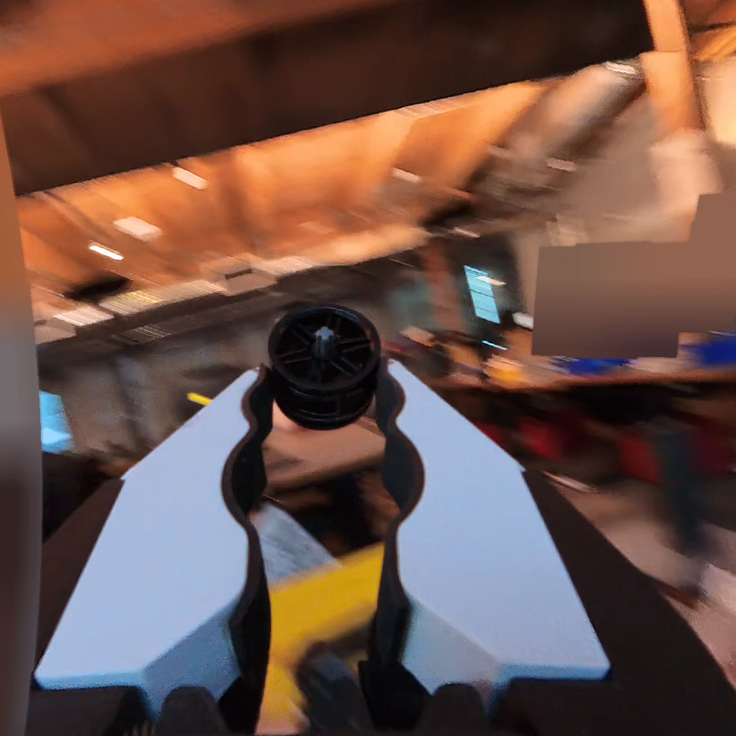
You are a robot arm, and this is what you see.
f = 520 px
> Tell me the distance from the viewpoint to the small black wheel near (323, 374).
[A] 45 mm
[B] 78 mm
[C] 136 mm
C
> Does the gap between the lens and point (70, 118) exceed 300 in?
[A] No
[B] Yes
A
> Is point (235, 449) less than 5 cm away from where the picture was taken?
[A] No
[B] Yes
A
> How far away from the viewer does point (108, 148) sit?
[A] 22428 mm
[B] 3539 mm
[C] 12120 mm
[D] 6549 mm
B
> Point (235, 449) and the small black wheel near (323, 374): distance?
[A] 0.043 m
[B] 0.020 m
A
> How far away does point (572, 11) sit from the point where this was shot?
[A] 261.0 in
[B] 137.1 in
B
